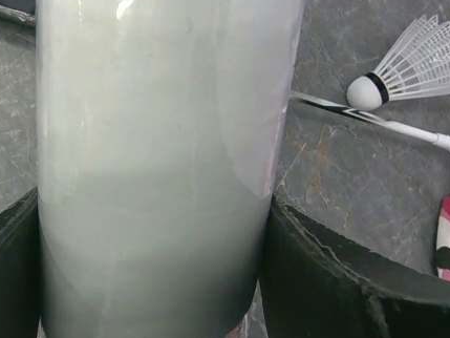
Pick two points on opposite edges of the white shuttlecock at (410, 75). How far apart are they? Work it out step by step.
Actual size ≈ 4.8 cm
Edges: (402, 34), (415, 98)
Size in the image = √((415 − 402)² + (98 − 34)²) = 65 px
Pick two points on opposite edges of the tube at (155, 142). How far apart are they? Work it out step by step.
Actual size ≈ 5.6 cm
Edges: (39, 142), (278, 142)
Size in the image = 278 − 39 = 239 px
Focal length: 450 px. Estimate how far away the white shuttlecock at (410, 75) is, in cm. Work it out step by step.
Depth = focal length × actual size ÷ size in the image = 450 × 4.8 ÷ 65 = 33.2 cm
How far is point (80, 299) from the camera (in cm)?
10.7
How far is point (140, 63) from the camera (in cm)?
8.8
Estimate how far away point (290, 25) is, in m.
0.097
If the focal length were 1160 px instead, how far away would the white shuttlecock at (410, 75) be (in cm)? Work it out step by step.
Depth = focal length × actual size ÷ size in the image = 1160 × 4.8 ÷ 65 = 85.7 cm
